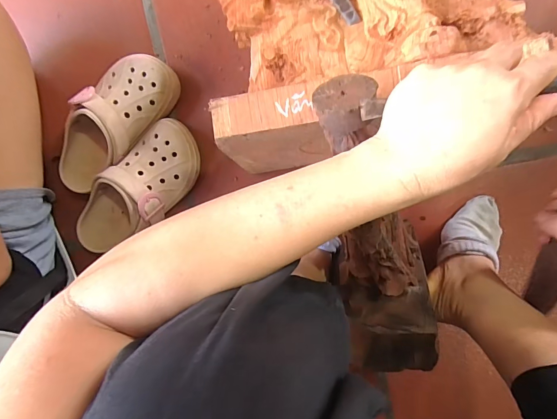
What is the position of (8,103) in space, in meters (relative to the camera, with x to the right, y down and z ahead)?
(-0.355, -0.139, 0.462)

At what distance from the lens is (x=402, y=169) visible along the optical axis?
219mm

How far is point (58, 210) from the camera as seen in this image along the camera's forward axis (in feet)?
1.962

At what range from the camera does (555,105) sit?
226 millimetres

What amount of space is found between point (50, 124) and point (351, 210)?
0.577m

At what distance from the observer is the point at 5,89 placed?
1.505 ft

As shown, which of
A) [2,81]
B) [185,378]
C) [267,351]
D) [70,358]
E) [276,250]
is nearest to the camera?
[185,378]

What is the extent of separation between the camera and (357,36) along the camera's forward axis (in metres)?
0.382

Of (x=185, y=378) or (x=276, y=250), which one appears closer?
(x=185, y=378)

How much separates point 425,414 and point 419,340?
286 millimetres

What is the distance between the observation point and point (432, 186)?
0.222m

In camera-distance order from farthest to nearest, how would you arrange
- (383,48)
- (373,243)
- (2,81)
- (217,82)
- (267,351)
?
(217,82) > (2,81) > (383,48) > (373,243) > (267,351)

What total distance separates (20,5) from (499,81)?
69.9cm

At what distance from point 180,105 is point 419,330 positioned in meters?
0.478

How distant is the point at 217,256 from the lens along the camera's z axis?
0.674 ft

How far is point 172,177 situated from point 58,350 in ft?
1.264

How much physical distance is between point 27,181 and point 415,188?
0.531m

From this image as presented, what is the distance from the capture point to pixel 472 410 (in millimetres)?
554

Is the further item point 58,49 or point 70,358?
point 58,49

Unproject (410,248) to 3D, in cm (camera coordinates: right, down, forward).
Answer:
(15.3, 4.6, 39.6)

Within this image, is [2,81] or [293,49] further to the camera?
[2,81]

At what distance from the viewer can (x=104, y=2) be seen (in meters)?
0.574

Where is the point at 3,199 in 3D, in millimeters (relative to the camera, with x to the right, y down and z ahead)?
(-382, -13, 484)
